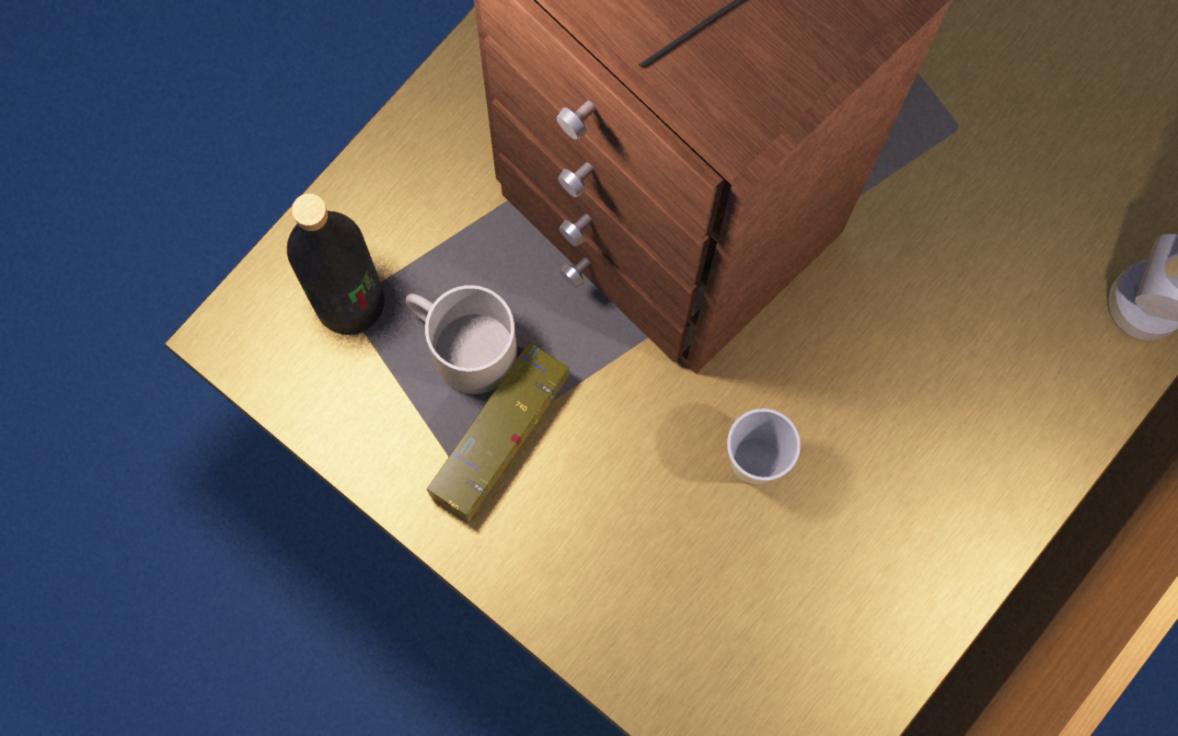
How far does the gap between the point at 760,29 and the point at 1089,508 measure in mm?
1121

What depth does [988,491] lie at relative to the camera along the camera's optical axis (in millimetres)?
1873

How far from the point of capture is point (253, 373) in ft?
6.221

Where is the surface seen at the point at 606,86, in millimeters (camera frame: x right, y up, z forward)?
(14, 216, 1376)

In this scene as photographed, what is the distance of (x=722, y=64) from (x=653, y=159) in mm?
99

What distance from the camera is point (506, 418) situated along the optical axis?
1846 millimetres

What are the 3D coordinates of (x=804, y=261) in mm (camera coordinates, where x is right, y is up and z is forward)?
(227, 112, 1885)

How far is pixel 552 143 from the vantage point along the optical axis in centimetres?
161.3

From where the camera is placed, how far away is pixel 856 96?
138.0 cm

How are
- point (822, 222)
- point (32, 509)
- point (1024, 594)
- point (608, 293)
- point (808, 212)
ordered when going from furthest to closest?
point (32, 509)
point (1024, 594)
point (608, 293)
point (822, 222)
point (808, 212)

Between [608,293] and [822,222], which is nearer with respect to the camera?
[822,222]

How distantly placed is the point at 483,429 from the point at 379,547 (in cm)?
67.4

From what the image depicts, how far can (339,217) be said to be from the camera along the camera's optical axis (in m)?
1.717

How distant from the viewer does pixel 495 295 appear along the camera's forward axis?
71.33 inches

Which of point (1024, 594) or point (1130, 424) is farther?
point (1024, 594)

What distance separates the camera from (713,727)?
5.947ft

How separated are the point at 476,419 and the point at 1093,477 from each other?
0.650 meters
